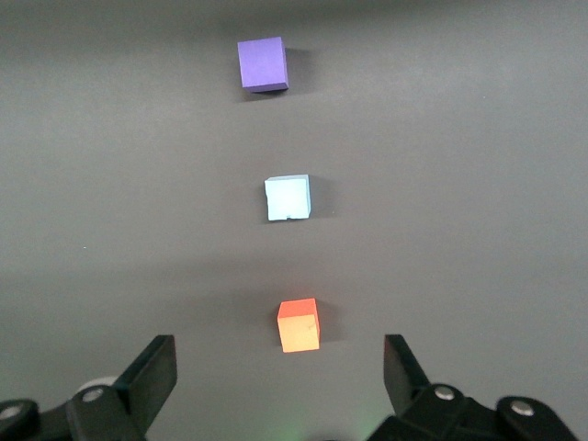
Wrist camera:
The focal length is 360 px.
Q: Tell me how far into the scene the spot at (183, 135) sits, measured from the camera. Give it in metres. Answer in JSON.
A: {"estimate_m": 0.572}
Q: camera to the spot at (511, 88) distance pls
Give it in metres. Answer in JSON.
A: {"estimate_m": 0.526}
